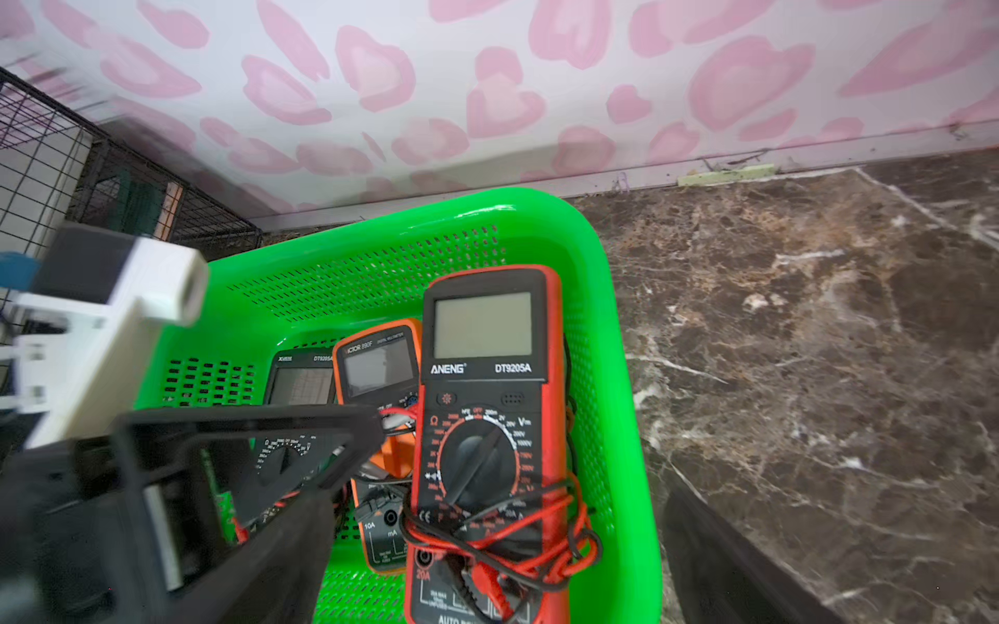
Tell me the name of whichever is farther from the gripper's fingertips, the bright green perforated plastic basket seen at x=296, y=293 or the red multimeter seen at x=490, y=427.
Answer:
The bright green perforated plastic basket
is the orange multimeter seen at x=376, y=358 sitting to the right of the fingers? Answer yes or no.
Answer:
No
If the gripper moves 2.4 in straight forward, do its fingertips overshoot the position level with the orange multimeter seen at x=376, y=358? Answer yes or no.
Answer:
No
